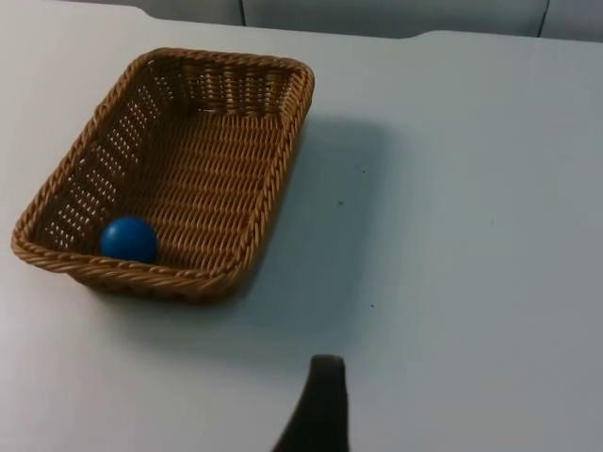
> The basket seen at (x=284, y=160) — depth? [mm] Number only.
500
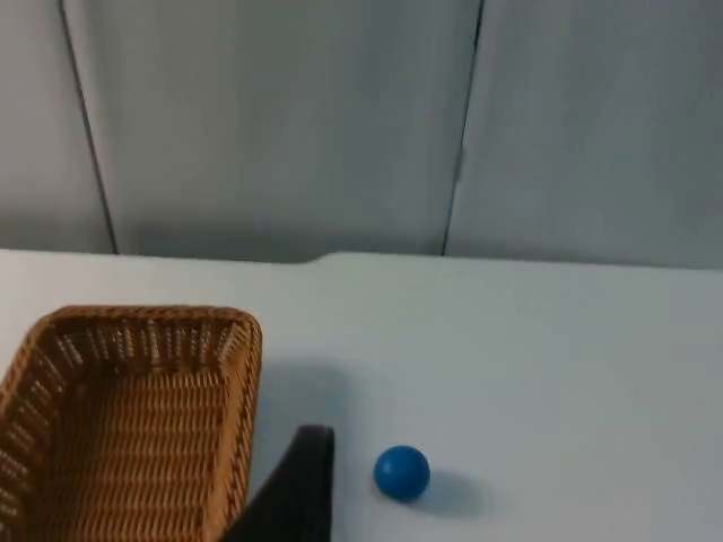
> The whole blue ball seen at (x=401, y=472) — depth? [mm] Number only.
519
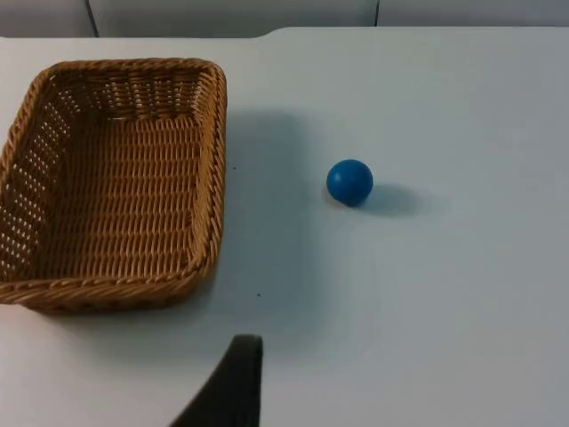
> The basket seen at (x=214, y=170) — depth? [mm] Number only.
466
